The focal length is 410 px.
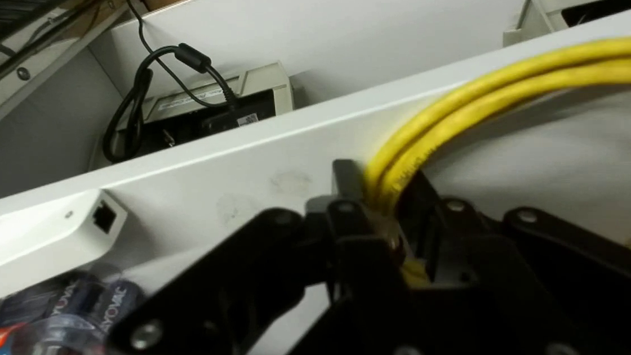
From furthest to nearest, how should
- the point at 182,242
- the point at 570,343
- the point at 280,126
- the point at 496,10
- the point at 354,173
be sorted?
the point at 496,10, the point at 182,242, the point at 280,126, the point at 354,173, the point at 570,343

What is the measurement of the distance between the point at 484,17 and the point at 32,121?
1.609ft

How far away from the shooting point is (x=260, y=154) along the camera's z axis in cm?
18.0

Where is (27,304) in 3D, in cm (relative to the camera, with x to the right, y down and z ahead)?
(-14.3, 6.3, 20.4)

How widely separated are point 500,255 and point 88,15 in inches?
18.32

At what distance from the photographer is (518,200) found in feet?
0.641

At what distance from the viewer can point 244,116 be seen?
0.400m

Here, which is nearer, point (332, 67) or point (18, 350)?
point (18, 350)

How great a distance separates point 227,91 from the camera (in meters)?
0.412

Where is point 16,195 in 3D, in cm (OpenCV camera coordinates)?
(-14.9, 0.9, 20.5)

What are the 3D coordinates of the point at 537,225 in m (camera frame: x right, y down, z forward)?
(0.063, 0.014, 0.119)

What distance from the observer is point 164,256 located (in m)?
0.219

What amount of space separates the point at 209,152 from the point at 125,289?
9.3 centimetres

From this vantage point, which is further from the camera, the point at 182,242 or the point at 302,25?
the point at 302,25

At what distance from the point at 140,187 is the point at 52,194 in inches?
1.75

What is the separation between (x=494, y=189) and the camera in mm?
191

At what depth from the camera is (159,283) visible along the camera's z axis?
23.1 cm

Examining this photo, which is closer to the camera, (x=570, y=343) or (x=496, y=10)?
(x=570, y=343)

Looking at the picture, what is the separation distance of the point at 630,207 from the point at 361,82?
0.376 metres

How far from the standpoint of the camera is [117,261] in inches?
8.60

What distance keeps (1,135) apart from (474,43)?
50.0 centimetres

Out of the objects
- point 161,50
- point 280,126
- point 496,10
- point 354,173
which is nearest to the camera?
point 354,173

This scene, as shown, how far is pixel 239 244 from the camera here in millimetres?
108
